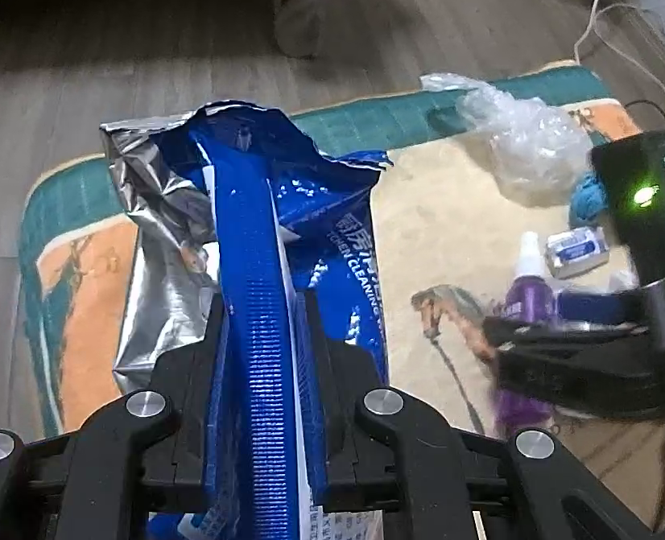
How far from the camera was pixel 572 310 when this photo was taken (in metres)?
0.269

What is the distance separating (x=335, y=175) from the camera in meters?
0.151

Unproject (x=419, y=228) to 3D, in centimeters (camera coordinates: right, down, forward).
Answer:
(5.8, -2.7, 32.5)

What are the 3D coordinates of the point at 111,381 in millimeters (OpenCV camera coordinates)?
(-117, 64, 246)

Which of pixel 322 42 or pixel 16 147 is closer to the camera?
pixel 16 147

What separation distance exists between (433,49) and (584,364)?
0.734 metres

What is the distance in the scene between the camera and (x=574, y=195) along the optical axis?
339mm

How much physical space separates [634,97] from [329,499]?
1.037m

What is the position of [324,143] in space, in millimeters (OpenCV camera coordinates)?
(-5, -86, 333)

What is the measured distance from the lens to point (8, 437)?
2.49 inches

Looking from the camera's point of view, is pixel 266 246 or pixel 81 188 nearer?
pixel 266 246

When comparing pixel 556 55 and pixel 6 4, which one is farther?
pixel 556 55

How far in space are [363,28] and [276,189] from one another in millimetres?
742

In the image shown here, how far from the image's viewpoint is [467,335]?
11.80 inches

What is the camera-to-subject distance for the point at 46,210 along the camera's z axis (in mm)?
288

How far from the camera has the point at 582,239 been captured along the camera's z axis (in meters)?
0.329

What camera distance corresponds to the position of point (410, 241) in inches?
12.63

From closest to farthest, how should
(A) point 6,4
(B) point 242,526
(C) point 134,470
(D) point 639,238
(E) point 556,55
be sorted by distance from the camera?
(C) point 134,470, (B) point 242,526, (D) point 639,238, (A) point 6,4, (E) point 556,55

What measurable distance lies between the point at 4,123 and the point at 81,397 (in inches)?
21.42

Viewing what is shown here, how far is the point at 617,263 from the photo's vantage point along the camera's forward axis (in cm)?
33.9

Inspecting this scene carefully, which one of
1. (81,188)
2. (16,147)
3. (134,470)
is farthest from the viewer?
(16,147)

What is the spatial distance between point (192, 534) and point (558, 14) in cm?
115.4

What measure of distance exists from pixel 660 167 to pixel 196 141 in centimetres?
15.4
